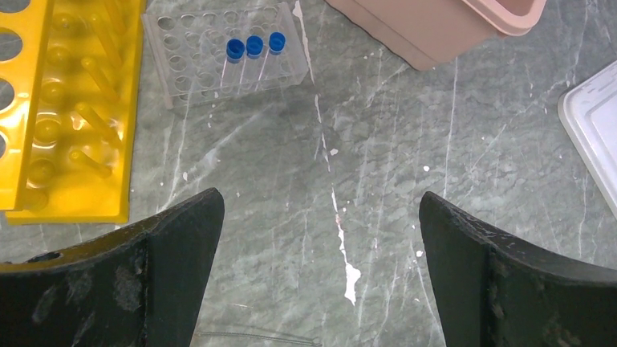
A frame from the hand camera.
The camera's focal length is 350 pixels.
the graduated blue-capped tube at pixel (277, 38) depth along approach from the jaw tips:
16 cm
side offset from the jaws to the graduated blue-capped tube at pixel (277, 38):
left by 4 cm
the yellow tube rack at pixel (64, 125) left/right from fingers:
left by 21 cm
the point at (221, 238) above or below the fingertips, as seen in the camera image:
below
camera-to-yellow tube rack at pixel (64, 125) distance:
27 cm
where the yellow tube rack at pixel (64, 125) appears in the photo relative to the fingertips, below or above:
above
